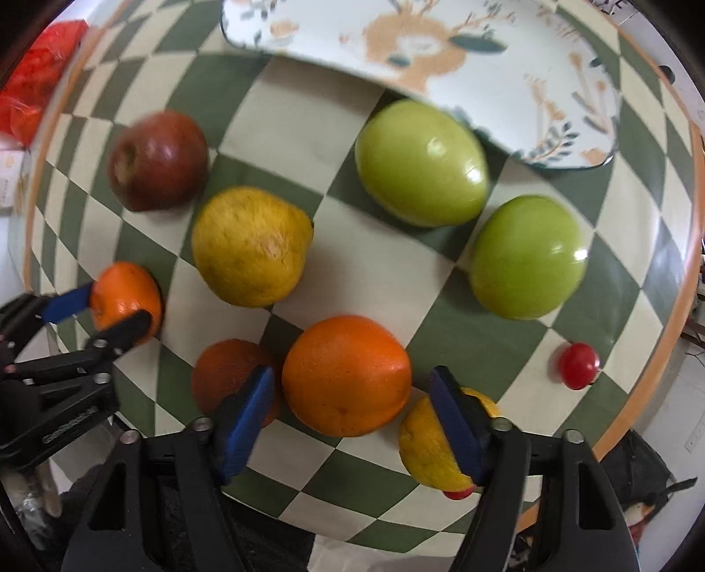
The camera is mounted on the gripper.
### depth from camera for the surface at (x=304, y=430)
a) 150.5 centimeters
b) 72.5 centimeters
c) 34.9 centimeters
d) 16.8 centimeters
d)

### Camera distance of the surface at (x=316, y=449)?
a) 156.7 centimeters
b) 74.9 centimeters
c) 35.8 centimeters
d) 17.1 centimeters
d)

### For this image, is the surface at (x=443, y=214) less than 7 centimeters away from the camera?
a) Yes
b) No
b)

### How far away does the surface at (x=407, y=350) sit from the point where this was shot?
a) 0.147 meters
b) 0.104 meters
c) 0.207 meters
a)

